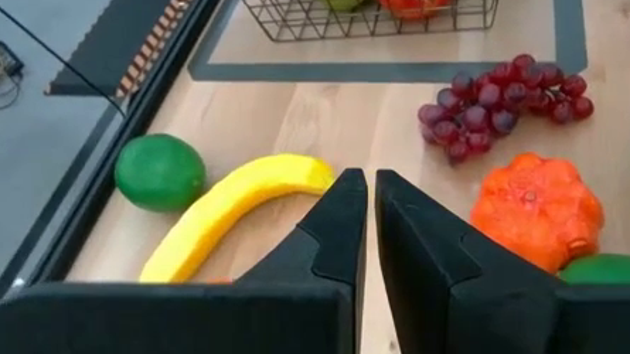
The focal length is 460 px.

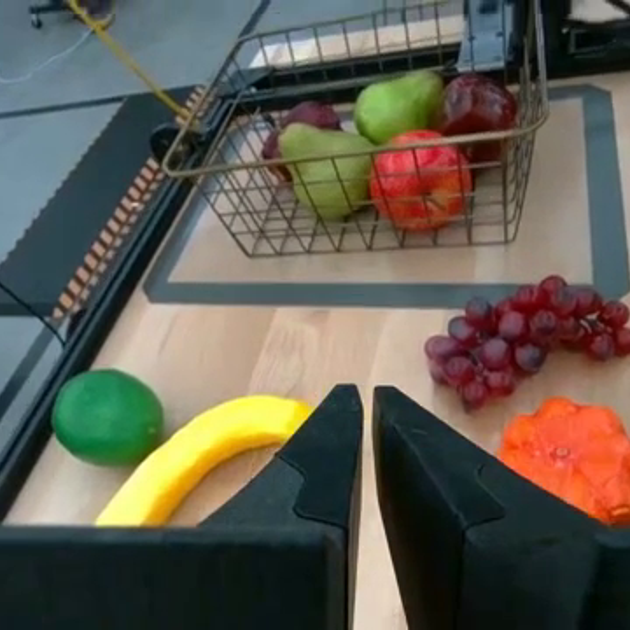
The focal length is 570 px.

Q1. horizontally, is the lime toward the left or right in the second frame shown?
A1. left

